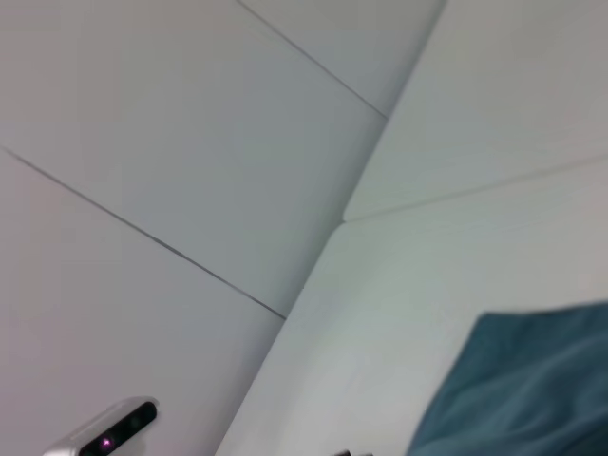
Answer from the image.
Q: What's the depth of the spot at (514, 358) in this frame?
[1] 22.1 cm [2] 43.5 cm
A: 2
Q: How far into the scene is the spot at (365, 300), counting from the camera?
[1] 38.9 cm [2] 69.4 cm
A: 2
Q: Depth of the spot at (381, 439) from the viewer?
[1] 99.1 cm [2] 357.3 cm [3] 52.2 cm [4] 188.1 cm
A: 3
